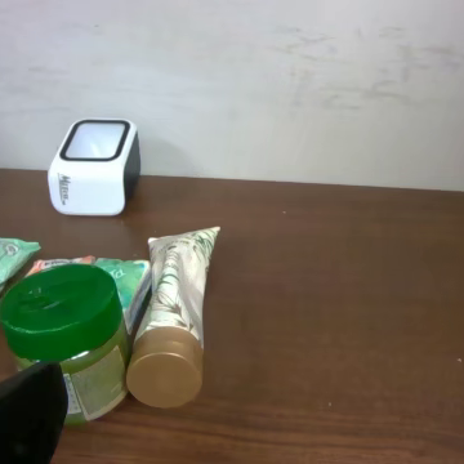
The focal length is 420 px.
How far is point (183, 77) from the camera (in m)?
0.568
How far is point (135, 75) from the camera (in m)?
0.569
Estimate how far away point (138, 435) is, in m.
0.266
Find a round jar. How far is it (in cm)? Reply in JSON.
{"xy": [59, 309], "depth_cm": 24.3}
